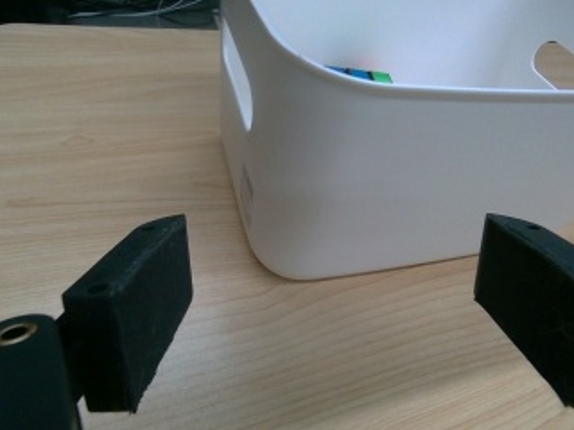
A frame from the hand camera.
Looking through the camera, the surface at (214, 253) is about two hundred fifty-two millimetres away.
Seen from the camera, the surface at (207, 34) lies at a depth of four hundred thirty-four millimetres.
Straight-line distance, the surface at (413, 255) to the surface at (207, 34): three hundred forty millimetres.
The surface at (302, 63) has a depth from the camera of one hundred thirty-one millimetres.
